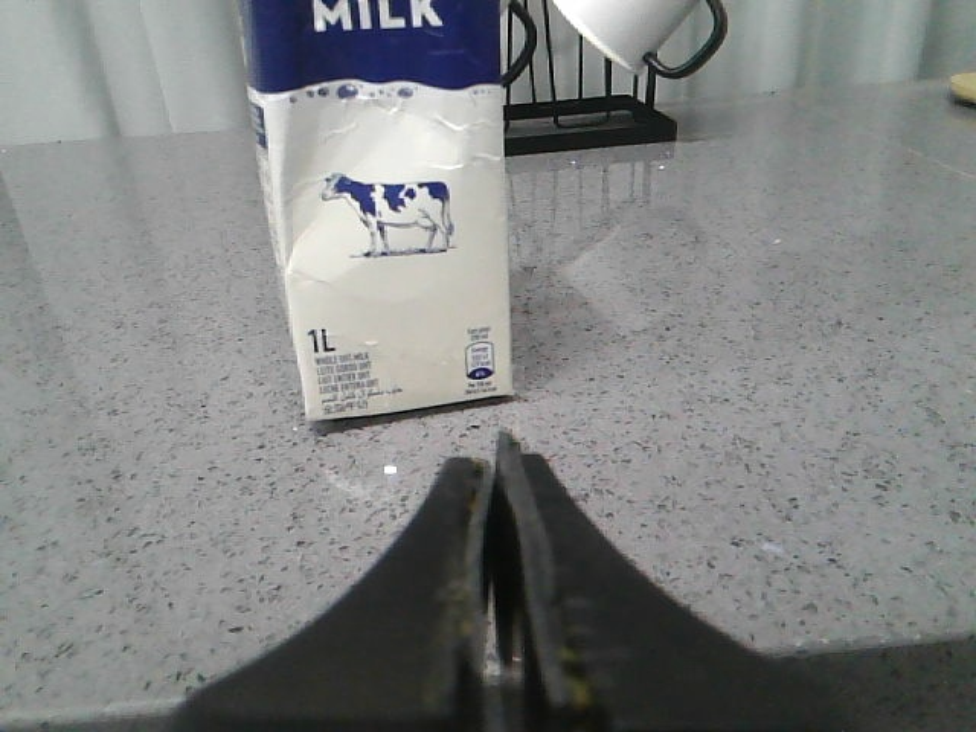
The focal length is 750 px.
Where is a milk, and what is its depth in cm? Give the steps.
Position in the image: (374, 95)
Edges: (268, 210), (504, 199)
Apparent size = √((504 - 268)² + (210 - 199)²) = 236 px
Physical size ≈ 7.3 cm
Distance from the camera = focal length × physical size / apparent size = 750 × 7.3 / 236 = 23.2 cm
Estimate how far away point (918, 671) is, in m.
0.172
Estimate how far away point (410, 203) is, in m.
0.233
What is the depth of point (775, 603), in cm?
18.6
